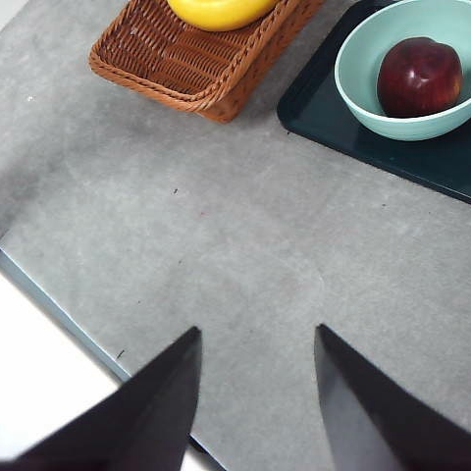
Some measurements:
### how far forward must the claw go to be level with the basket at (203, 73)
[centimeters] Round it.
40 cm

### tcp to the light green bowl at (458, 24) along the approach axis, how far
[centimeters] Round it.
28 cm

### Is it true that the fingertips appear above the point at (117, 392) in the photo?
yes

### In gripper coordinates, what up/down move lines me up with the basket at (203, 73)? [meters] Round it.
up: 0.06 m

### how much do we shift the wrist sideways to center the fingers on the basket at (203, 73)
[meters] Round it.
left: 0.06 m

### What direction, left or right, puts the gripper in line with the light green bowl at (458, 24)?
right

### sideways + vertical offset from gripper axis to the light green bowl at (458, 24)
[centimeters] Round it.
right: 16 cm, then up: 10 cm

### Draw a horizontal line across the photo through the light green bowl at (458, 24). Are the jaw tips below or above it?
below

